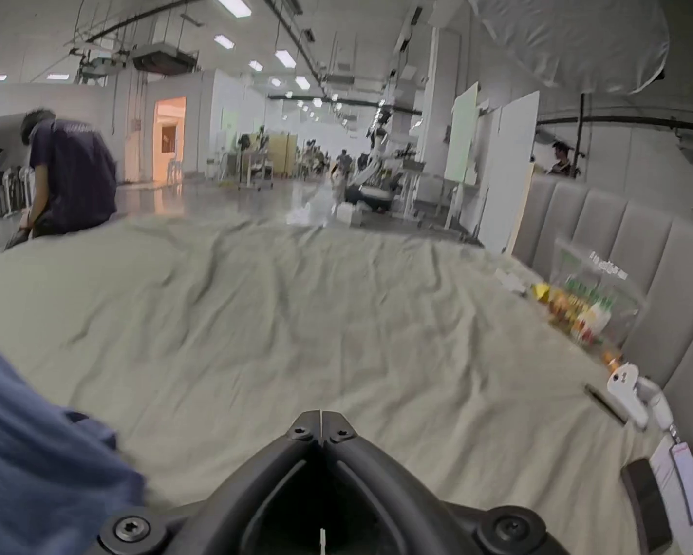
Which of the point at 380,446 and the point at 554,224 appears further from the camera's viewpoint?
the point at 554,224

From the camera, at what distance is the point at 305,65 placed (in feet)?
19.158

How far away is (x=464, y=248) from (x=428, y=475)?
2.914 feet

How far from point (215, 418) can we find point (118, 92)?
844.2 centimetres

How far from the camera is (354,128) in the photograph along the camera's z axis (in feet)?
20.707

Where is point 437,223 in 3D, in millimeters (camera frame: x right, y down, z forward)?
(1408, -840, 4094)

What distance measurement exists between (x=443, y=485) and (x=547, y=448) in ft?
0.516

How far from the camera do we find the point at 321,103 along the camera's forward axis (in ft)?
19.996

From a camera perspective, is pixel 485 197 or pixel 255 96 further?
pixel 255 96

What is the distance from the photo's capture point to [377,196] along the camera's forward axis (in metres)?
3.879

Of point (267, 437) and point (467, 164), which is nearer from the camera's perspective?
point (267, 437)

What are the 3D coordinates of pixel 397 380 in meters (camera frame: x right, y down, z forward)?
(0.066, 0.129, 0.329)

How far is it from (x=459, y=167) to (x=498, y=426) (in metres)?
3.932

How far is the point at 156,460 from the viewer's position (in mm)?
171

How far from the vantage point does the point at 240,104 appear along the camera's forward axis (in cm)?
613.3

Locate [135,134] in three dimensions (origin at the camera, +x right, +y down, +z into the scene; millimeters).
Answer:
(-5330, -3861, 5121)

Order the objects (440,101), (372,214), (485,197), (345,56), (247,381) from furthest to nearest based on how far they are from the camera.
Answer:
(345,56) > (440,101) > (372,214) > (485,197) > (247,381)

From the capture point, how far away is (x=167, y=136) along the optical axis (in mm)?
5619

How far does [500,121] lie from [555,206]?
110.12 inches

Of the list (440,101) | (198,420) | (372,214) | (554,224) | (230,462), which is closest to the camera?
(230,462)

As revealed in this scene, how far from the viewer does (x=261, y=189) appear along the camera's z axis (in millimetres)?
5110

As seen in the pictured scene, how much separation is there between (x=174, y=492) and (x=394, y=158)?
4.119 m

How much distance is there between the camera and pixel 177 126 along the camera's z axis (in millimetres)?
5551
